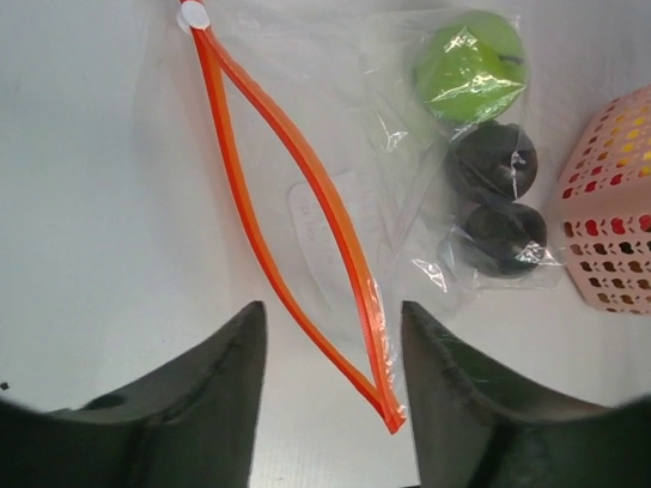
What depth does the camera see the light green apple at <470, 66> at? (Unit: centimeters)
Estimated at 32 centimeters.
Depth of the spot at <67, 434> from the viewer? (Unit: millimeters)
It's 43 millimeters away.
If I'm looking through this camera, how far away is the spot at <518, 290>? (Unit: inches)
Around 17 inches.
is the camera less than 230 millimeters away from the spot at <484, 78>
No
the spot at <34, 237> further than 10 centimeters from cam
Yes
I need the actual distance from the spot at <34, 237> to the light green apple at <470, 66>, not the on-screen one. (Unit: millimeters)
Approximately 286 millimeters.
